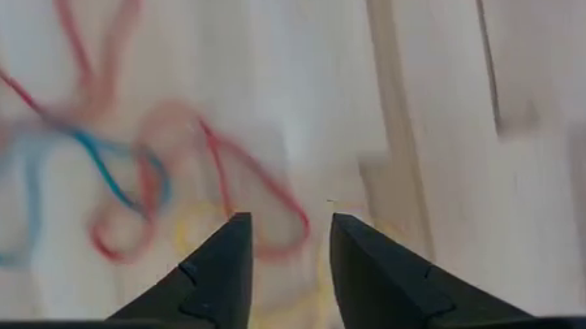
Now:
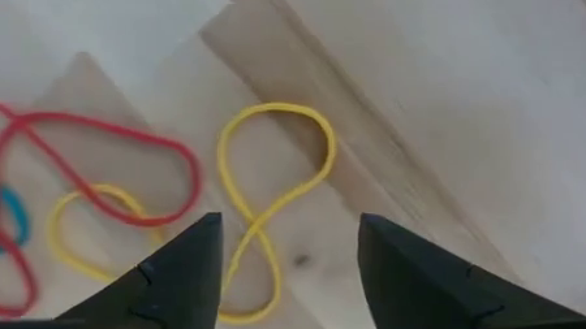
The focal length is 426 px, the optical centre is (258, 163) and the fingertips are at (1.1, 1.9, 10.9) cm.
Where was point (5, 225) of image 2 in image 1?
[157, 197]
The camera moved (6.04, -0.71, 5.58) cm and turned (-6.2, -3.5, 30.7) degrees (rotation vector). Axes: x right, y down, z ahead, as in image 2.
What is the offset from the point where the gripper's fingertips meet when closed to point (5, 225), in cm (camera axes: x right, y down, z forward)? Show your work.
Match in image 1: (157, 197)
Lens distortion: small
With the camera's turn undone = (157, 197) rotated by (6.2, 3.5, -30.7) degrees = (203, 192)
Parallax in x = 203 - 5 = 198 px
Pixels from centre = 203 - 258 = -55 px
Depth = (focal length * move right - pixels from centre * move ahead) / parallax = (426 * 6.04 - (-55) * 5.58) / 198 = (2573.04 - (-306.9)) / 198 = 2879.94 / 198 = 14.5 cm
Right of the camera = (x - centre x) * depth / focal length = (5 - 258) * 14.5 / 426 = -8.6 cm
Down from the camera = (y - centre y) * depth / focal length = (225 - 163) * 14.5 / 426 = 2.1 cm
Offset = (right, down, depth) - fingertips = (-8.6, 2.1, 14.5) - (1.1, 1.9, 10.9) = (-9.7, 0.2, 3.6) cm
Between the fingers? no
